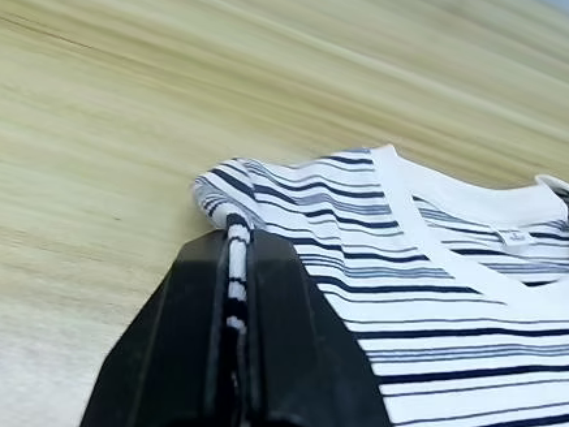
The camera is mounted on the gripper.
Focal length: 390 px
* **lens-to-point at 293,125 distance:** 0.23m
* **estimated depth of the point at 413,142:** 0.27m
* **camera range to the point at 464,387:** 0.14m
* **the point at 279,149 camera range:** 0.21m
* **measured distance the point at 413,142 to the point at 383,113:** 0.03m
* **the point at 367,139 depth value:** 0.25m
